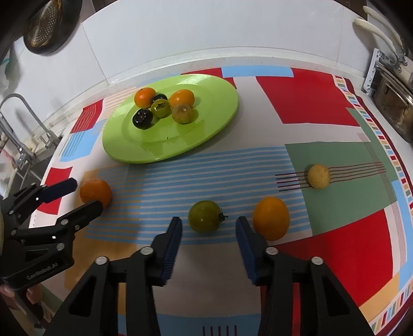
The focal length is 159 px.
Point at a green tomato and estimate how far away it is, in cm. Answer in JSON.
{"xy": [203, 216], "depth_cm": 11.9}
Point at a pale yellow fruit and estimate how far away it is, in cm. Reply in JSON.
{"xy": [318, 176], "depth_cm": 12.5}
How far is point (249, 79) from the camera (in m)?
0.261
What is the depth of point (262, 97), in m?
0.226
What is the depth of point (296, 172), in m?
0.152
